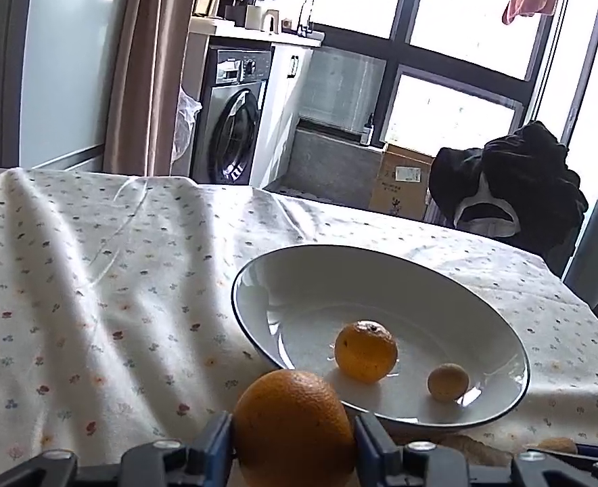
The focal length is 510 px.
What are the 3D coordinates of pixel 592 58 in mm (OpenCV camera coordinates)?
(1169, -779, 1683)

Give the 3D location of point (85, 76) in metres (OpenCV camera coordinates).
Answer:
(-0.491, -0.399, 1.056)

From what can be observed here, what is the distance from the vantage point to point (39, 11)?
0.823 meters

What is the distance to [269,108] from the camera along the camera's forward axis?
2.338m

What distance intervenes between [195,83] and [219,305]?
4.633ft

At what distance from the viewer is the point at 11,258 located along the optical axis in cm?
35.9

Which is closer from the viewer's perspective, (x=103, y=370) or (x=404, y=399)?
(x=103, y=370)

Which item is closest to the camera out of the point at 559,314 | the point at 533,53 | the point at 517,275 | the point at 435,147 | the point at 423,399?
the point at 423,399

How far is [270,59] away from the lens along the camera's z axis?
213.0 cm

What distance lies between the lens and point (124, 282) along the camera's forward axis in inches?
14.35

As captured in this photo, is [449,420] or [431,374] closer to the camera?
[449,420]

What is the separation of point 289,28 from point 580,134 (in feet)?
5.180

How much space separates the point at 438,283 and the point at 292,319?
13.0cm

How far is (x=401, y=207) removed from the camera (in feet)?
8.404

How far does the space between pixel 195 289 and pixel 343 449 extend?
0.264m

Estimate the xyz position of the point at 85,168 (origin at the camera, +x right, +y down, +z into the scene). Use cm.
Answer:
(-52.5, -19.5, 116.2)

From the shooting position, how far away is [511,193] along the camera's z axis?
1.230m

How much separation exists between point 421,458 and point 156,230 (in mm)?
396

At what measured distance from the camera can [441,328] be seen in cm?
37.2

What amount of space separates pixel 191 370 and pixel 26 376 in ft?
0.328

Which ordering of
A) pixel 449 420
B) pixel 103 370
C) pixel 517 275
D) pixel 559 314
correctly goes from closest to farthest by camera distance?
pixel 103 370
pixel 449 420
pixel 559 314
pixel 517 275

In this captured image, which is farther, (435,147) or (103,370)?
(435,147)

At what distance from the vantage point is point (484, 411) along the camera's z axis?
0.276m
